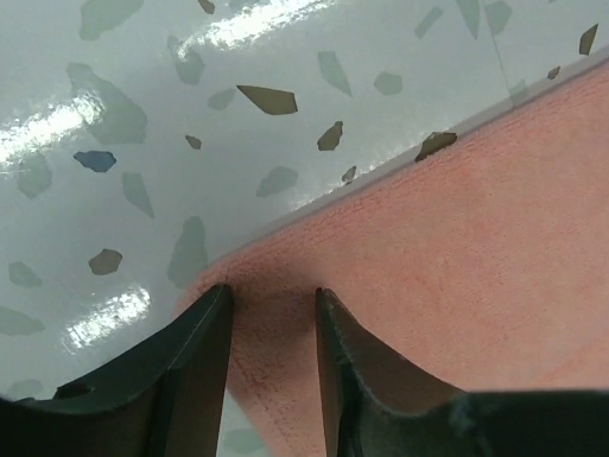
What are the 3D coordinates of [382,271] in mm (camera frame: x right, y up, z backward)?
(26, -14, -157)

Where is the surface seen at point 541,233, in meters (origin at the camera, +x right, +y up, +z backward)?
(0.084, -0.002, -0.164)

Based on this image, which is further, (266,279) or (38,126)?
(266,279)

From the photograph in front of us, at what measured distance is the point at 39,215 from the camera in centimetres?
13.5

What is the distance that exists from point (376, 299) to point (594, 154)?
90 millimetres

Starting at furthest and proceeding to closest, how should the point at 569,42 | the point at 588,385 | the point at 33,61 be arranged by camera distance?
1. the point at 588,385
2. the point at 569,42
3. the point at 33,61

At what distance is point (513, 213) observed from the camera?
0.160 m

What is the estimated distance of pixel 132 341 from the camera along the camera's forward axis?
0.152 m

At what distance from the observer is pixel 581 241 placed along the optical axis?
0.551ft

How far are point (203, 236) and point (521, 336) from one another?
123 millimetres

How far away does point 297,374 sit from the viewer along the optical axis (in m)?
0.163

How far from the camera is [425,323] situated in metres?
0.166

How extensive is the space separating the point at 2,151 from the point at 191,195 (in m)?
0.054

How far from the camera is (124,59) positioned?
12.7cm

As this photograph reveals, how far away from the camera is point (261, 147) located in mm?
141

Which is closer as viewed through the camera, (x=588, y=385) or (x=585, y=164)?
(x=585, y=164)

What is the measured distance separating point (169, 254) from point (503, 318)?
4.77 inches

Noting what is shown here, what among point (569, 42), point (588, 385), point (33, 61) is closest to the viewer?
point (33, 61)

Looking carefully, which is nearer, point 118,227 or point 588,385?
point 118,227

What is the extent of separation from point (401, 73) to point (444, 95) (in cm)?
1.6

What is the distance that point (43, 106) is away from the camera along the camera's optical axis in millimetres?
126

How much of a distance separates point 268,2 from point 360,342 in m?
0.096

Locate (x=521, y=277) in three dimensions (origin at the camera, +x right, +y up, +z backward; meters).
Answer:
(0.078, -0.017, -0.167)
